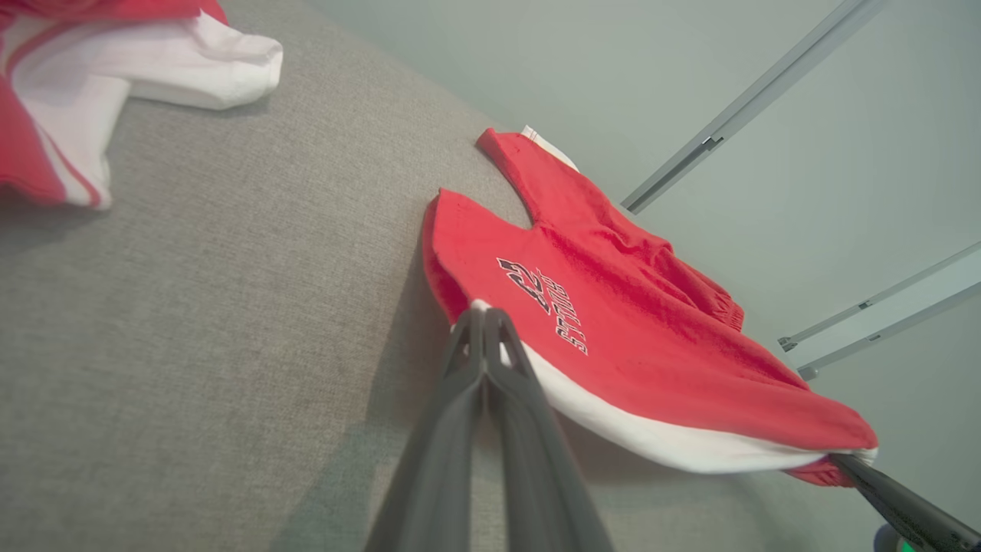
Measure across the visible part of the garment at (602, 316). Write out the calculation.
Real span: about 25.2 cm
Opposite edges: (450, 190), (786, 469)
Apparent span = sqrt((786 - 450)^2 + (469 - 190)^2) = 437 px
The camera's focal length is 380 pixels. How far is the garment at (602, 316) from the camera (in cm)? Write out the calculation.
Distance from the camera = focal length * real span / apparent span = 380 * 25.2 / 437 = 21.9 cm
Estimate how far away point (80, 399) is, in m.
0.098
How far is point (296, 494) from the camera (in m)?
0.119
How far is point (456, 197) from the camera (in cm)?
22.7
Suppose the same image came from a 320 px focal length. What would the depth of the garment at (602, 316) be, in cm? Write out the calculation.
Distance from the camera = focal length * real span / apparent span = 320 * 25.2 / 437 = 18.5 cm
